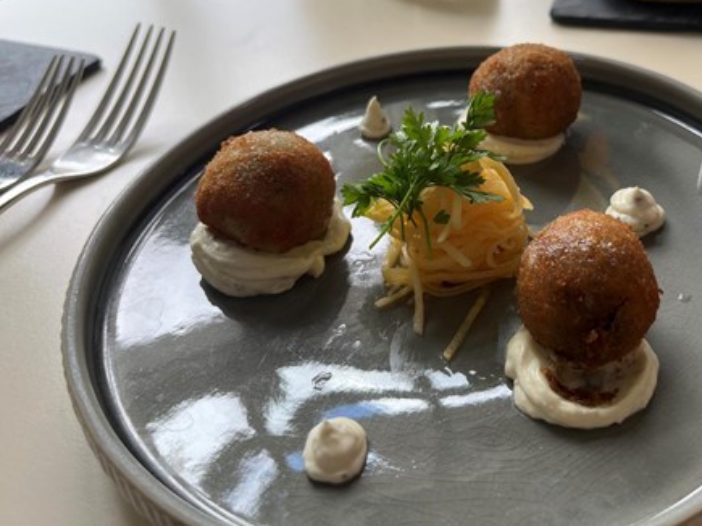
Q: Tell me if the fried breadcrumb ball at 586,289 is wider than 94 mm. Return a boolean.
A: False
Q: Set the gripper width for the shredded cheese nest: how wide is it (mm)?
A: 43 mm
Q: what depth is the parsley sprig at
Use mm.
A: 415 mm
Q: Please report the distance between the lens and the fried breadcrumb ball at 586,289. Use mm.
A: 377 mm
